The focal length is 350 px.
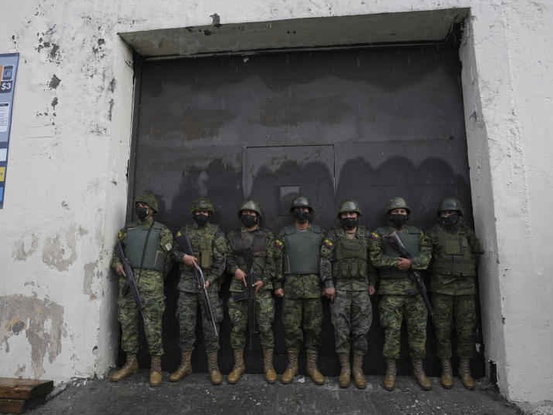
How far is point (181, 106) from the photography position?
543cm

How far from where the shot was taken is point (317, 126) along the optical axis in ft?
17.1

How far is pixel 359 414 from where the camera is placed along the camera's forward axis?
3544 millimetres

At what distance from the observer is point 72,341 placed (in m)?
4.18

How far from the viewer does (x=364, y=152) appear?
5.07 m

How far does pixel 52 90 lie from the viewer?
15.7 ft

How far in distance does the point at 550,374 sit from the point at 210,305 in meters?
3.89

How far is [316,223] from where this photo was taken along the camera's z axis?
4909 mm

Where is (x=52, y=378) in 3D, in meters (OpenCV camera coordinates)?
(-2.73, 2.08, 4.12)

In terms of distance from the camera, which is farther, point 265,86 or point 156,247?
point 265,86

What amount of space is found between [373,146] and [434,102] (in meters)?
1.10

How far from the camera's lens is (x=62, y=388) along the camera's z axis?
4.03 metres

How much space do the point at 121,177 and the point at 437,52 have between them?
194 inches

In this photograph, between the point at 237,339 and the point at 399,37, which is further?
the point at 399,37

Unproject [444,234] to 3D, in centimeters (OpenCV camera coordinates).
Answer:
(205, 33, 436)

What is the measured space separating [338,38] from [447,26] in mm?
1463

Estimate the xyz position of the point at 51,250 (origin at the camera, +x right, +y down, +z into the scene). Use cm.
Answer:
(-288, 55, 439)

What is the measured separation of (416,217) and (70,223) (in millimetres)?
4568

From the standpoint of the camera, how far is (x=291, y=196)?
5.00 meters

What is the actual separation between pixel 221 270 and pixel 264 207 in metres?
1.11

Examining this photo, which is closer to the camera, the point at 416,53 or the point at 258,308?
the point at 258,308
